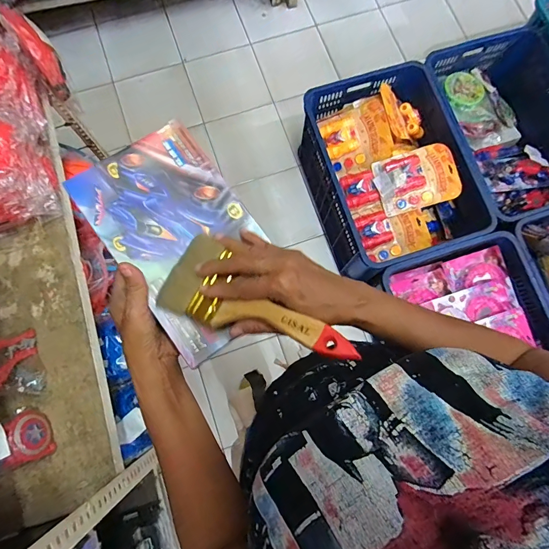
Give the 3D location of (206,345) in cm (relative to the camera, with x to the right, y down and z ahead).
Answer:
(-6.7, 7.0, 36.2)

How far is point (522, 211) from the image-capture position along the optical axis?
1219mm

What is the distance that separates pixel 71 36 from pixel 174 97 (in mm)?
511

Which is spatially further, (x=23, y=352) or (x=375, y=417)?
(x=23, y=352)

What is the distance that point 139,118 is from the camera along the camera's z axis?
1.477m

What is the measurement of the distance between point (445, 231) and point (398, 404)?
1.090m

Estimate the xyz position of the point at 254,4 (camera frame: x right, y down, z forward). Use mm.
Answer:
(-86, -1184, 1610)

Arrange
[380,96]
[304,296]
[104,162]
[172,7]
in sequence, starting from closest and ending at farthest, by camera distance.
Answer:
1. [304,296]
2. [104,162]
3. [380,96]
4. [172,7]

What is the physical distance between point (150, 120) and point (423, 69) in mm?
1015

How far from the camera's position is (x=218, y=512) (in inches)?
13.71

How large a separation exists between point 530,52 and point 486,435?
156.5 centimetres

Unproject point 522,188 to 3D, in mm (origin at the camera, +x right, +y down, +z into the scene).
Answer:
(841, -293, 1246)

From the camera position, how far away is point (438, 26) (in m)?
1.616

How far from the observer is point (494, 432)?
8.91 inches

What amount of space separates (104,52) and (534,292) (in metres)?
1.812

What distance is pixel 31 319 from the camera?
70.1cm

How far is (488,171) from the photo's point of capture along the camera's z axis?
1261 mm

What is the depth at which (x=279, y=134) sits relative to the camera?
1.480 m

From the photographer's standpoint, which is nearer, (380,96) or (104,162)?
(104,162)

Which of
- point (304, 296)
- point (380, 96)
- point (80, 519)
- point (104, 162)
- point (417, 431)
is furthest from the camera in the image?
point (380, 96)

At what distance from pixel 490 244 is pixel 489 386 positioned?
102.8 centimetres

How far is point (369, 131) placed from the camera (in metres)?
1.174

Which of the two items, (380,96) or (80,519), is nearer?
(80,519)
